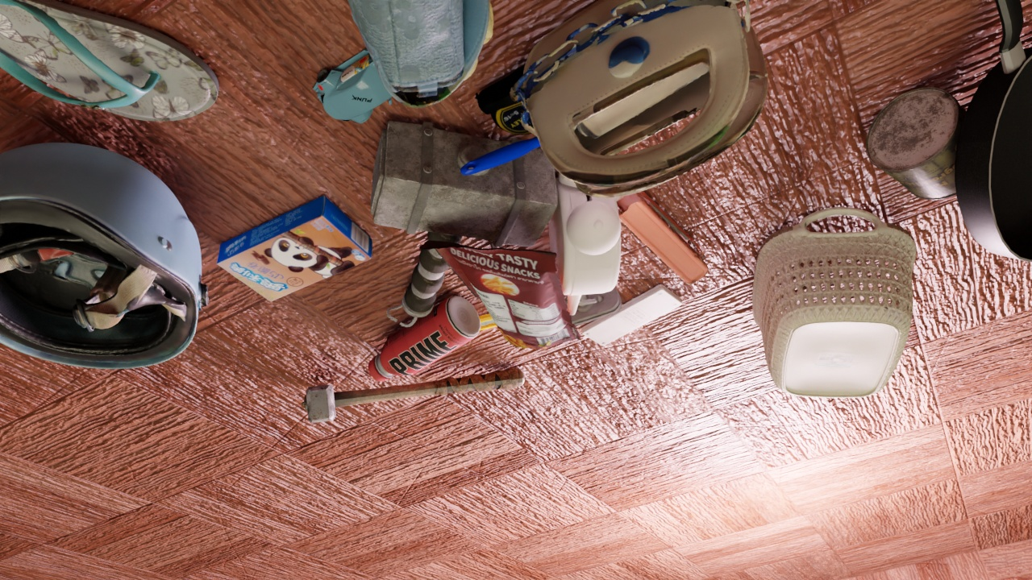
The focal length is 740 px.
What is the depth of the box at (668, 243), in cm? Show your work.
Edges: (622, 197), (702, 277)
Actual span across the view ~ 13.1 cm
Span in pixels = sqrt((702 - 622)**2 + (277 - 197)**2) = 113 px
Depth = focal length * actual span / span in pixels = 740 * 13.1 / 113 = 85.8 cm
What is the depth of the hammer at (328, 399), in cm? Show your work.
Edges: (304, 406), (523, 380)
Actual span across the view ~ 32.1 cm
Span in pixels = sqrt((523 - 304)**2 + (406 - 380)**2) = 221 px
Depth = focal length * actual span / span in pixels = 740 * 32.1 / 221 = 107.5 cm
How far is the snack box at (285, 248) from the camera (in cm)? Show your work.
Edges: (237, 277), (355, 223)
Actual span across the view ~ 14.8 cm
Span in pixels = sqrt((355 - 237)**2 + (277 - 223)**2) = 130 px
Depth = focal length * actual span / span in pixels = 740 * 14.8 / 130 = 84.2 cm
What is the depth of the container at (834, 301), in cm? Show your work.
Edges: (834, 208), (834, 396)
Actual span across the view ~ 23.5 cm
Span in pixels = 396 - 208 = 188 px
Depth = focal length * actual span / span in pixels = 740 * 23.5 / 188 = 92.5 cm
